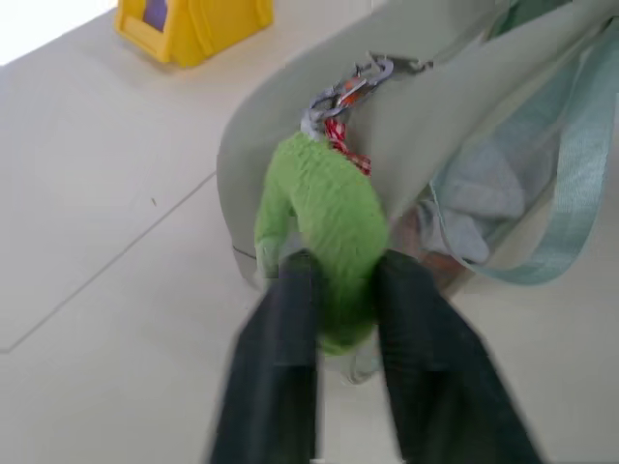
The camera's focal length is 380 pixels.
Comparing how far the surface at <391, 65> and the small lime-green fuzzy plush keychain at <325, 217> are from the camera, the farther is the surface at <391, 65>.
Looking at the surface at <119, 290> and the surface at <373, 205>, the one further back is the surface at <119, 290>.
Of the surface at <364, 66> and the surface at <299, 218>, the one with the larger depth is the surface at <364, 66>.
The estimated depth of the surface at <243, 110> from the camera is 14.2 cm.
